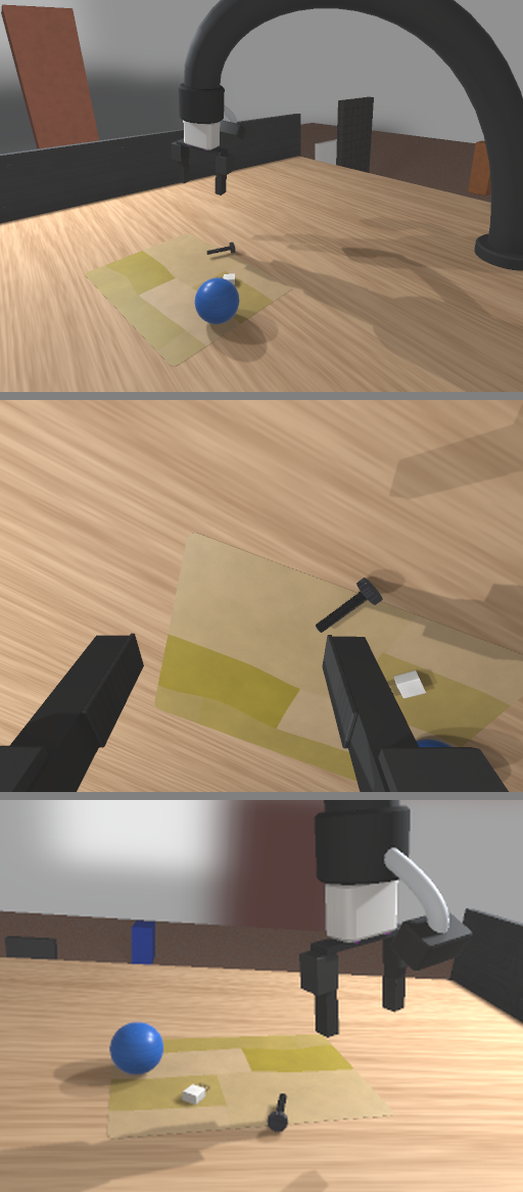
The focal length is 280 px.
How far from the camera would you say the USB stick located at (x=406, y=685) is?
[a] 5.5 inches [b] 8.6 inches
-> [b] 8.6 inches
Depth estimate for the bolt located at (x=352, y=604), please.
[a] 7.6 inches [b] 3.5 inches [c] 1.6 inches
-> [a] 7.6 inches
Is point (x=333, y=462) in excess of 2.7 inches from the lens?
[a] No [b] Yes
-> [b] Yes
i need the depth for point (x=469, y=483)
[a] 14.4 inches [b] 9.5 inches [c] 6.3 inches [d] 21.9 inches
-> [c] 6.3 inches
